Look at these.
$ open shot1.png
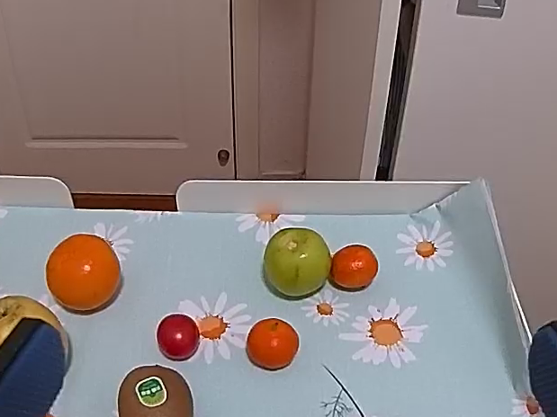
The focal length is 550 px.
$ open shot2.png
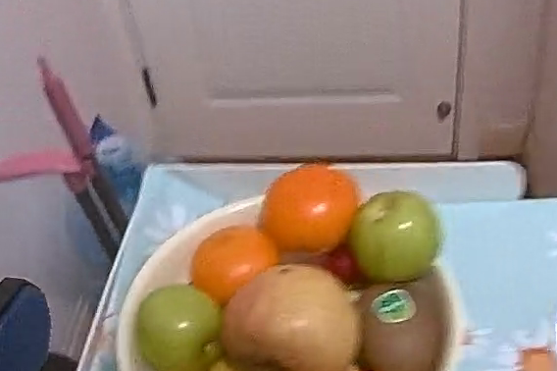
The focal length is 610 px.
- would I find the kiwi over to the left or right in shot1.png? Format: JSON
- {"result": "left"}
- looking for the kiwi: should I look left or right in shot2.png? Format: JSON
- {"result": "right"}
